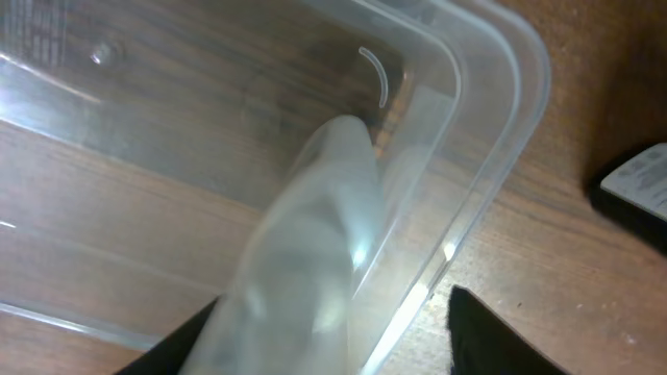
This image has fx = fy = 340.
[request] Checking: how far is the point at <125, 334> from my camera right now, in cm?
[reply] 24.0
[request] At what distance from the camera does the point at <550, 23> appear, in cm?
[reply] 16.6
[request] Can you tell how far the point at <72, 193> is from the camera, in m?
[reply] 0.199
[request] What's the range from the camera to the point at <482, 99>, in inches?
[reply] 7.0
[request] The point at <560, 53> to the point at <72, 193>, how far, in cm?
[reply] 28.2
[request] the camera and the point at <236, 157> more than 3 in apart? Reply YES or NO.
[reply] YES.
